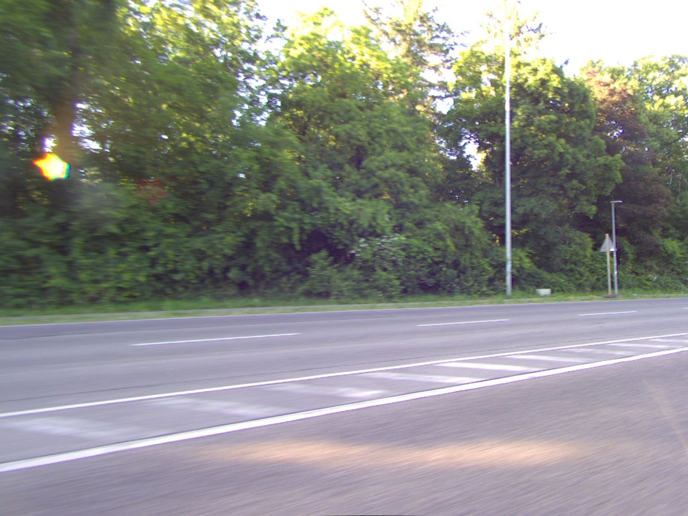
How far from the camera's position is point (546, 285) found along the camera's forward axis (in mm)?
22854

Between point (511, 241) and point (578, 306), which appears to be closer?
point (578, 306)

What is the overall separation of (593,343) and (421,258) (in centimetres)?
1256

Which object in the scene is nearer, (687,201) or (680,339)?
(680,339)

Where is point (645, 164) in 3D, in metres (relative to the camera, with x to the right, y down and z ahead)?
(21.72, -6.47, 29.05)

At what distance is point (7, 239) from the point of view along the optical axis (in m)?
13.4

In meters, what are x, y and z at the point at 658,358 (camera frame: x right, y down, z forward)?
(4.96, 1.53, 6.33)

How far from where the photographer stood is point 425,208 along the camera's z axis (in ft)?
69.8

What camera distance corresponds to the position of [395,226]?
20.6m

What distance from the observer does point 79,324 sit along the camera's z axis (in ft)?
31.1

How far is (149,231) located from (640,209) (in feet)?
92.8

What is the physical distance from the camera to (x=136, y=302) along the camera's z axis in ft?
48.1

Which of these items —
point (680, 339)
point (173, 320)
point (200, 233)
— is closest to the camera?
point (680, 339)

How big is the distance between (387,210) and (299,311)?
1002 centimetres

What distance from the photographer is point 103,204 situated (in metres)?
14.7

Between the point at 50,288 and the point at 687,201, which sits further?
the point at 687,201

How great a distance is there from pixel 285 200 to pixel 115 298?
23.5 ft

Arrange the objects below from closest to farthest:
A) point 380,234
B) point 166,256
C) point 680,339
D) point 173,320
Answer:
point 680,339 → point 173,320 → point 166,256 → point 380,234

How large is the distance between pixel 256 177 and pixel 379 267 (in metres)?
6.31

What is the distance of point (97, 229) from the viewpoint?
15.6 metres

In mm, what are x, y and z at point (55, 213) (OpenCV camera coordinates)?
(-9951, -1477, 15428)

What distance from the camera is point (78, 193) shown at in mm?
15341

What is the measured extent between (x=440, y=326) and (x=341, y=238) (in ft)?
29.3
